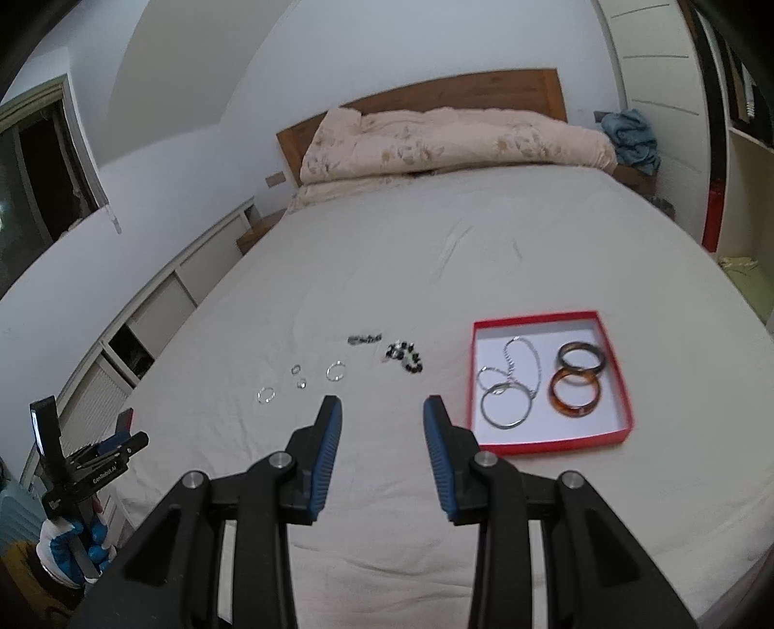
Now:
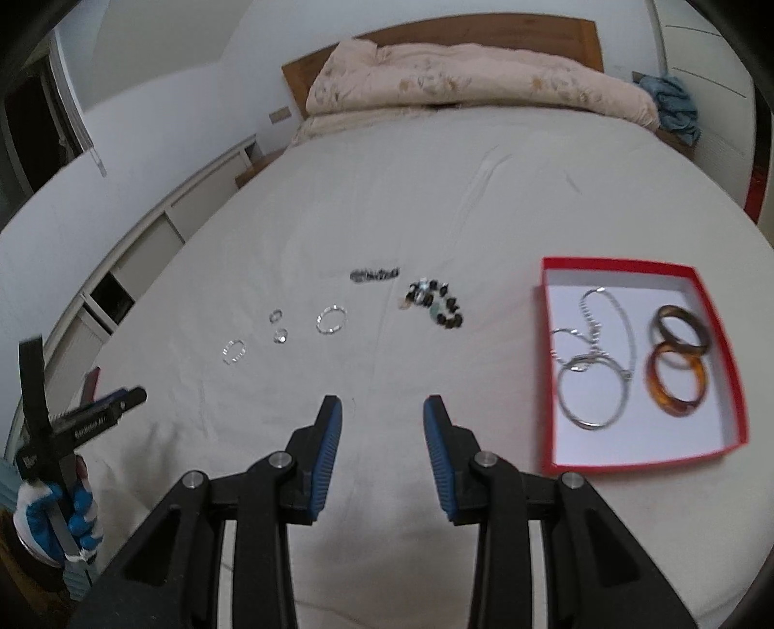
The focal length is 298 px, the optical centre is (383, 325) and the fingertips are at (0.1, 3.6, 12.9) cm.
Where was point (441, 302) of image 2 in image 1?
[408, 357]
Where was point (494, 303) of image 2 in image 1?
[443, 354]
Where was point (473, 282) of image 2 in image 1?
[431, 341]
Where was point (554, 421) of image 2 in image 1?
[475, 426]
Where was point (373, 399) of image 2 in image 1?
[366, 421]
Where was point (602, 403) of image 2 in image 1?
[513, 412]
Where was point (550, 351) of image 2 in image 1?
[474, 384]
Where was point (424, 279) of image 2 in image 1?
[398, 341]
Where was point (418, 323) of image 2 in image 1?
[394, 371]
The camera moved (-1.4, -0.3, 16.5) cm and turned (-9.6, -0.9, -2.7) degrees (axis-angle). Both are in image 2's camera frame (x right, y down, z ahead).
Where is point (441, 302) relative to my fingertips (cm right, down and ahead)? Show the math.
Match in image 1: (408, 357)
Lens distortion: small
Without the rotation = (408, 357) rotated by (9.6, 0.9, 2.7) degrees = (412, 308)
Parallax in x = 412 - 441 = -29 px
Pixels from centre = 412 - 383 = 29 px
Depth = (focal length * move right - pixels from centre * move ahead) / parallax = (298 * (-1.4) - 29 * 16.5) / (-29) = (-417.2 - 478.5) / (-29) = -895.7 / (-29) = 30.9 cm
Right of the camera = (x - centre x) * depth / focal length = (441 - 383) * 30.9 / 298 = 6.0 cm
Down from the camera = (y - centre y) * depth / focal length = (302 - 325) * 30.9 / 298 = -2.4 cm
Offset = (right, down, depth) - fingertips = (6.0, -2.4, 30.9) - (0.1, 3.6, 12.9) = (5.9, -6.0, 18.0) cm
Between the fingers? no
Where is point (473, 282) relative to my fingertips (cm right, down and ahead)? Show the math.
Match in image 1: (431, 341)
Lens distortion: too large to triangulate
Depth ≈ 32.1 cm
Right of the camera ≈ 10.1 cm
Down from the camera ≈ -4.8 cm
Offset = (right, down, depth) - fingertips = (10.1, -4.8, 32.1) - (0.1, 3.6, 12.9) = (10.0, -8.4, 19.2) cm
Between the fingers? no
